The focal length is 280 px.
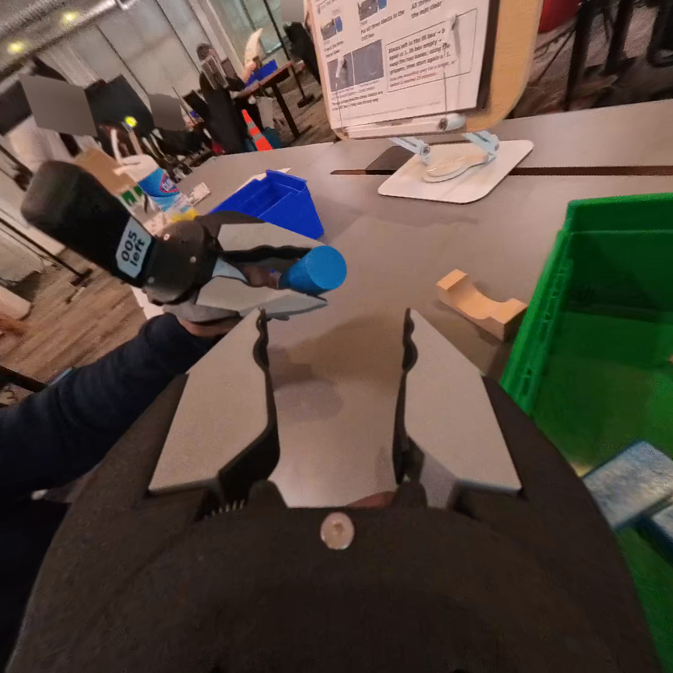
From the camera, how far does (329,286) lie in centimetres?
18.7

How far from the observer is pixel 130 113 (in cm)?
491.4

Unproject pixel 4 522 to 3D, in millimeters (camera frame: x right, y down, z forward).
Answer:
(-357, 199, 303)

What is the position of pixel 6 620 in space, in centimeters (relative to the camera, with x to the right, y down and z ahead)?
(-29.0, 25.0, 24.8)

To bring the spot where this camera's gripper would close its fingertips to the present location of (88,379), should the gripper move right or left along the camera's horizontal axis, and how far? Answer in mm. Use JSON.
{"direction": "left", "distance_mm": 306}

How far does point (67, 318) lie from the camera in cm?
363.7

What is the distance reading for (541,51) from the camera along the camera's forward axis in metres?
2.508

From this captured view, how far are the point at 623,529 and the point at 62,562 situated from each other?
0.889 feet

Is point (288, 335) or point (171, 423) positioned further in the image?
point (288, 335)

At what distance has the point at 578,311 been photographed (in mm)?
264

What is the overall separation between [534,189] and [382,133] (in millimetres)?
227

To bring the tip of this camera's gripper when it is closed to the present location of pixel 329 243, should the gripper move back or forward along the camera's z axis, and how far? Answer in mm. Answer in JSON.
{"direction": "forward", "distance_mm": 381}

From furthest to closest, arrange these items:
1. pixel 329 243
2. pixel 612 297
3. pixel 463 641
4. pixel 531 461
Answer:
pixel 329 243, pixel 612 297, pixel 531 461, pixel 463 641

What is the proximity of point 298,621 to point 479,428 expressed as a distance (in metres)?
0.056

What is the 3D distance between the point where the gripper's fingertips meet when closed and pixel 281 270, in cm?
11.9

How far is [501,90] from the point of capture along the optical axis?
0.972 feet

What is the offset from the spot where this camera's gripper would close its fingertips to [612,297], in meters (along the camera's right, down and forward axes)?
(0.244, -0.020, 0.097)

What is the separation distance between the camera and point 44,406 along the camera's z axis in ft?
1.121

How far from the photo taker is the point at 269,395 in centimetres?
8.3

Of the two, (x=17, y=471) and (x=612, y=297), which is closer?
(x=612, y=297)

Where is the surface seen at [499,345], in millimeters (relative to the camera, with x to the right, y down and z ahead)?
(162, 9, 280)

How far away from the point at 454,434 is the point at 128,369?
38.5 cm

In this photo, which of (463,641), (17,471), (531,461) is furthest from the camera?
(17,471)

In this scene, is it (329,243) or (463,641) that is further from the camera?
(329,243)

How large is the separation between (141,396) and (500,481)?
402 mm

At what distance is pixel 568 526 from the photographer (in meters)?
0.054

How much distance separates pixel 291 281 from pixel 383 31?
387 millimetres
